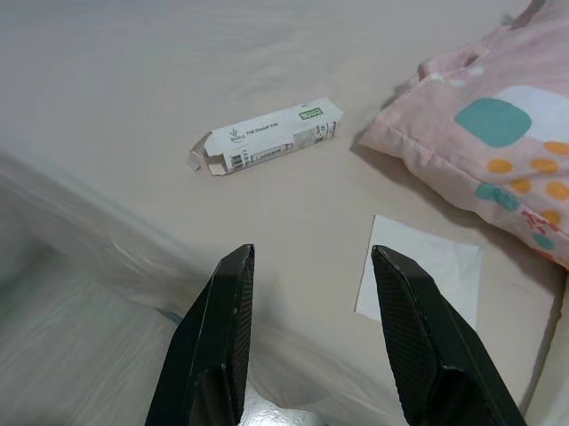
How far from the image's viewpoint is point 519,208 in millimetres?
305

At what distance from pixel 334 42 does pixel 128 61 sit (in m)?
0.28

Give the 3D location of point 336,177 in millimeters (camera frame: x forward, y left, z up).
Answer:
(381, -54, 34)

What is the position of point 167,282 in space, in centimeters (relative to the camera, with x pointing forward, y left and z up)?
(34.8, 11.4, -7.0)

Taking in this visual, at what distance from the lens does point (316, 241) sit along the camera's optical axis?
0.35 metres

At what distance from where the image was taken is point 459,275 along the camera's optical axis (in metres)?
0.34

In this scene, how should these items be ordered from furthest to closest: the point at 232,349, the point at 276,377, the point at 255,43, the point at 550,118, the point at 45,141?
the point at 255,43 > the point at 45,141 > the point at 276,377 > the point at 550,118 > the point at 232,349

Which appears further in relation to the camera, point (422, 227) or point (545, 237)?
point (422, 227)

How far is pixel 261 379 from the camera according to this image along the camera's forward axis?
0.38 m

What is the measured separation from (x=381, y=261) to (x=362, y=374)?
0.753 feet

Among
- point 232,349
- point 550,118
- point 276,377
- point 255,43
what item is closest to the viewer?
point 232,349

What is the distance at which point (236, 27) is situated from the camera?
0.51 m

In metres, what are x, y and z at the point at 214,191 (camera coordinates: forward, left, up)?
(0.366, 0.072, 0.019)

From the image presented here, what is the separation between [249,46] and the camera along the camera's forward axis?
486 mm

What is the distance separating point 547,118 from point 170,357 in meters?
0.35

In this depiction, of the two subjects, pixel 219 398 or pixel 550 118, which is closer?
pixel 219 398

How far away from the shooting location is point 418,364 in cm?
7.7

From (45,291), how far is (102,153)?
589 mm

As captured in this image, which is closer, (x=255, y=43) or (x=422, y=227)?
(x=422, y=227)

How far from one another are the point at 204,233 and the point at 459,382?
297 mm

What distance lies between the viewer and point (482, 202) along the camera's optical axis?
321 millimetres

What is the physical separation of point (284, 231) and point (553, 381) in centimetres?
26.1

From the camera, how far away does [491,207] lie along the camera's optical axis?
31.9 centimetres
